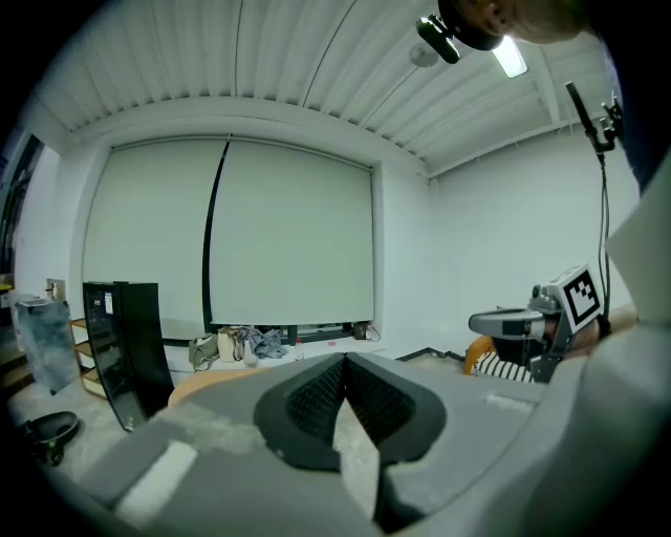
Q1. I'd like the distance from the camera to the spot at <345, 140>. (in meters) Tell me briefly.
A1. That's 1.34 metres.

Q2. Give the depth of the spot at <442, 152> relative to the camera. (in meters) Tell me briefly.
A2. About 1.54 metres from the camera.

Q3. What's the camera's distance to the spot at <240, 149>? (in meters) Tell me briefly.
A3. I'd say 1.18 metres.

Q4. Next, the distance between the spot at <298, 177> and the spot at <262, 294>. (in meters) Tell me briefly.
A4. Looks like 1.18 metres.

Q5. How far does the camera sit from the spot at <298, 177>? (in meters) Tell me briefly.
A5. The spot at <298, 177> sits about 1.42 metres away.

